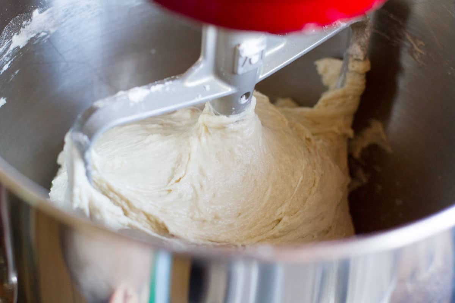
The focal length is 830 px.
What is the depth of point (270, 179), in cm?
37.8
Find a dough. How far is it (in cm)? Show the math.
Location: (227, 170)
Endpoints: (50, 195), (345, 154)
Apparent size = √((345 − 50)² + (195 − 154)²) = 298 px
Real size ≈ 13.5 cm
Distance from the camera = focal length × real size ÷ apparent size = 830 × 13.5 ÷ 298 = 37.6 cm
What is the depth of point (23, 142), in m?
0.388
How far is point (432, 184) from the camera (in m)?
0.382
